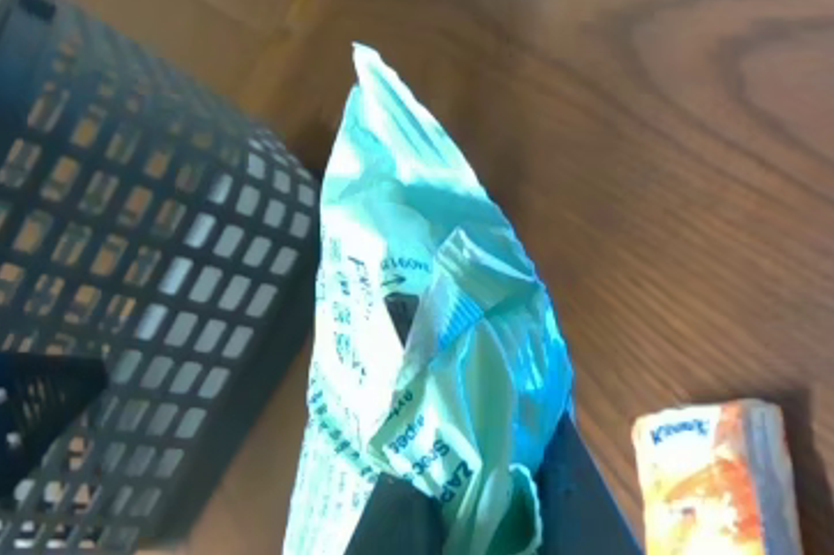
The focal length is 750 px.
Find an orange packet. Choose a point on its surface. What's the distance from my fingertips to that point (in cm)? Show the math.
Where the fingertips would meet: pixel (461, 485), depth ≈ 9.5 cm
Orange packet: pixel (724, 549), depth ≈ 25.9 cm
Forward = object depth - fingertip depth = 25.9 - 9.5 = 16.4 cm
Right of the fingertips ≈ 9.1 cm
Down from the fingertips ≈ 8.3 cm
Total distance = √(forward² + right² + down²) = √(16.4² + 9.1² + 8.3²) = 20.5 cm
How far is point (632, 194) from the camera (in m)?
0.390
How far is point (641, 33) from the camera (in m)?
0.430
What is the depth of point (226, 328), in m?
0.519
